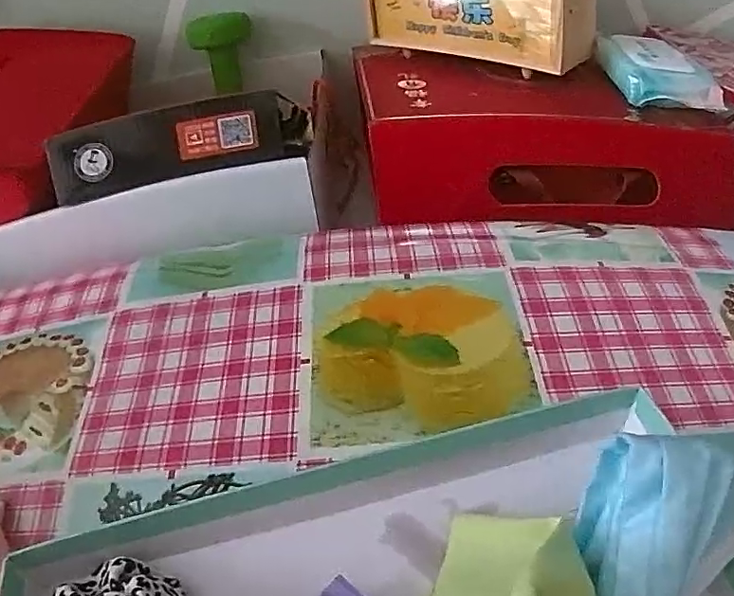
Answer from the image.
Camera-to-teal-rimmed white tray at x=321, y=479 range?
The depth at the teal-rimmed white tray at x=321, y=479 is 22.2 cm.
How far is the white board at x=109, y=235 from me, looking through this camera?
The z-distance from the camera to the white board at x=109, y=235 is 43.2 cm.
Has the black box at x=166, y=145 got more than 74 cm of space between it and the camera? Answer yes or no.
No.
checking depth order, the blue mask at x=659, y=529 or point x=96, y=22 nearer the camera?
Looking at the blue mask at x=659, y=529 and point x=96, y=22, the camera sits closer to the blue mask at x=659, y=529.
Judge whether point x=501, y=379 lies more than 40 cm away from the camera. Answer yes or no.
No.
distance from camera to point x=170, y=137?
From the viewpoint of this photo, point x=170, y=137 is 41.1 cm away.
how far apart the black box at x=166, y=145 and the teal-rimmed white tray at x=321, y=479
The estimated distance from the teal-rimmed white tray at x=321, y=479 to the black box at x=166, y=145 is 30.0 cm.
Does point x=174, y=351 sit beyond the 80 cm mark from the camera? Answer yes or no.
No.
